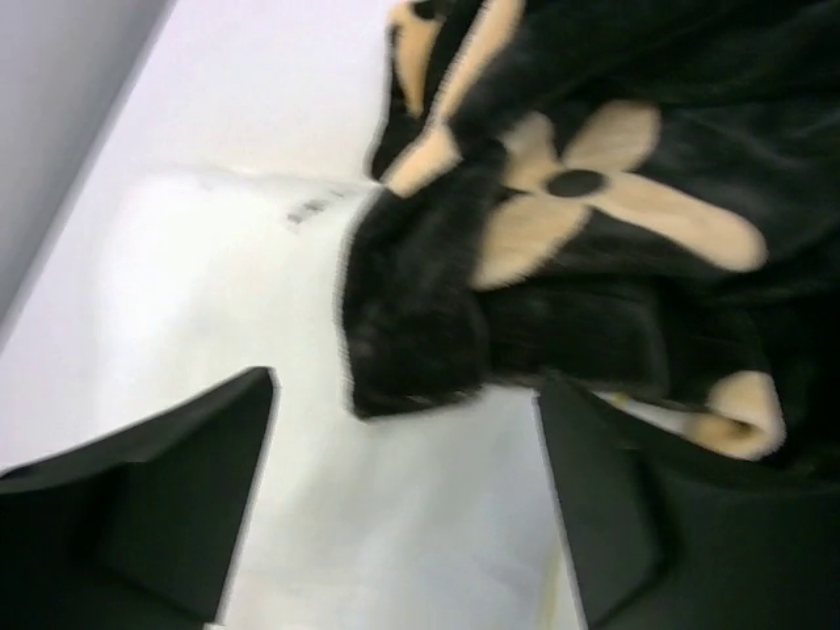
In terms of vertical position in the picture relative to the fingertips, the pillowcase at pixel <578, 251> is further up.
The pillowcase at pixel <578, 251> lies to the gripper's right.
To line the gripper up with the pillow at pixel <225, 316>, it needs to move 11.0 cm to the left.
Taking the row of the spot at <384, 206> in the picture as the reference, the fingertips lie below it.
